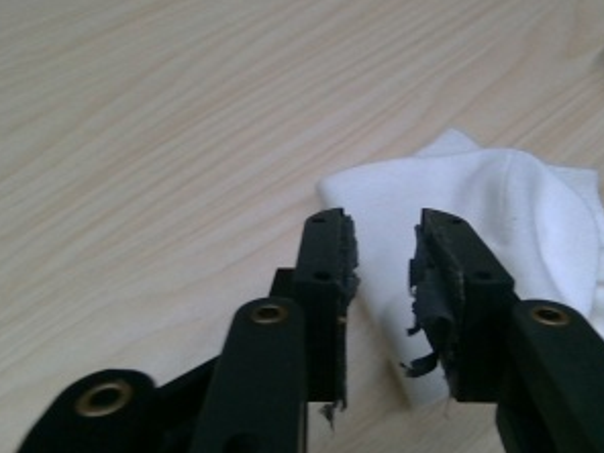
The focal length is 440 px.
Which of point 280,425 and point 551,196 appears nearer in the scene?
point 280,425

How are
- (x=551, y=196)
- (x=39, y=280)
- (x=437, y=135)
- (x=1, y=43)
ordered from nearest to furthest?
(x=551, y=196) → (x=39, y=280) → (x=437, y=135) → (x=1, y=43)

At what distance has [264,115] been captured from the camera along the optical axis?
19.9cm

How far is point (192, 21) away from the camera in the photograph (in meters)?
0.244

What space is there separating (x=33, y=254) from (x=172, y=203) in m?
0.051

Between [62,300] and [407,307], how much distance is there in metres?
0.116

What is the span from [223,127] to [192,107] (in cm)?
2.1

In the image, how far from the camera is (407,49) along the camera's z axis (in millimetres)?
217

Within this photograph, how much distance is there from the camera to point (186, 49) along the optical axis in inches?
9.09

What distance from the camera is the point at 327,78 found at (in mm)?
210

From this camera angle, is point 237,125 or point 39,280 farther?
point 237,125

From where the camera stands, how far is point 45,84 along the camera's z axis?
224 mm

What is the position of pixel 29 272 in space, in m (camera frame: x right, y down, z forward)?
(-0.096, 0.016, 0.166)

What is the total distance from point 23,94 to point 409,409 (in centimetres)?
22.0

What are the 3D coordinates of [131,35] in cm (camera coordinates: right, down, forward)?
(-8.9, -10.0, 24.1)

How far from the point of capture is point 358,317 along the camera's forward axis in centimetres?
14.2

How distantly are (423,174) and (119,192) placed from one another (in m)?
0.118

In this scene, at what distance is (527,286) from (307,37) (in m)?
0.170

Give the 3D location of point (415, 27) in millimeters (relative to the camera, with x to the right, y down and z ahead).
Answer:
(60, -104, 227)

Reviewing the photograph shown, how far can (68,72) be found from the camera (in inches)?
8.98

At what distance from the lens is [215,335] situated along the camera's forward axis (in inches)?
5.72

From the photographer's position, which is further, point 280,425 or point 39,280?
point 39,280

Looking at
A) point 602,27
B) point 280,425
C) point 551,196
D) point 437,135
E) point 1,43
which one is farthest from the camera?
point 1,43
